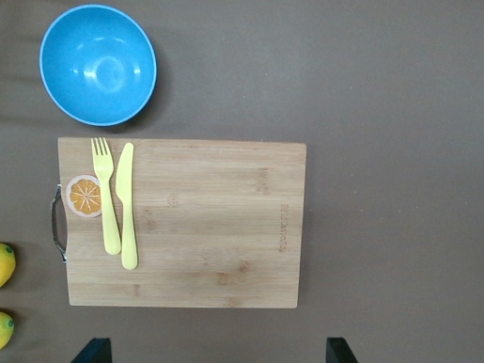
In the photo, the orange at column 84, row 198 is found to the left of the gripper.
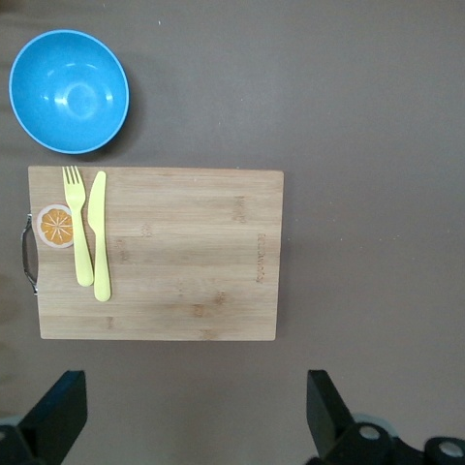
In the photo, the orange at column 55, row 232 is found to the left of the gripper.
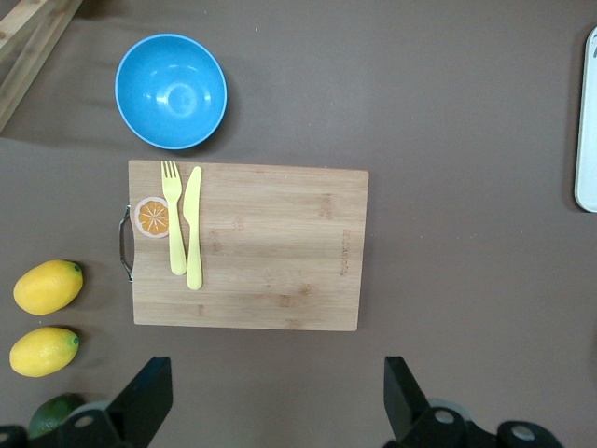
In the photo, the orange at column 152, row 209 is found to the left of the gripper.
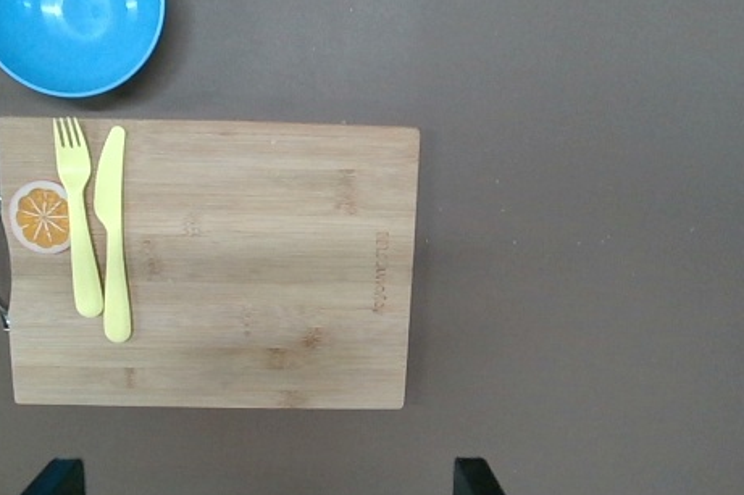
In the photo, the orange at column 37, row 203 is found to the left of the gripper.
